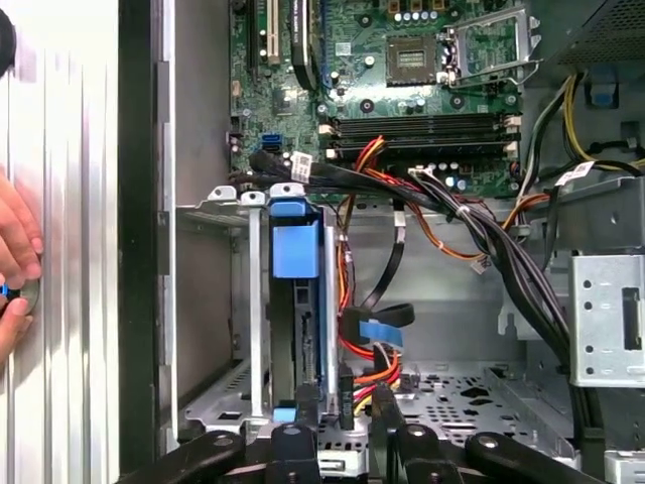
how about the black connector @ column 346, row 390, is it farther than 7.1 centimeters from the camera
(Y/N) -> Y
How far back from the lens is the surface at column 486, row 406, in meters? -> The surface at column 486, row 406 sits about 0.266 meters away.
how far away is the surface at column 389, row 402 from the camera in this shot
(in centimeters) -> Looks like 13.7 centimeters.
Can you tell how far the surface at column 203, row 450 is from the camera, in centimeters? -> Its depth is about 10.0 centimeters.
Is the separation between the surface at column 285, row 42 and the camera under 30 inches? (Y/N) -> Y
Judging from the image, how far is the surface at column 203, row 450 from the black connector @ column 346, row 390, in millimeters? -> ~87 millimeters
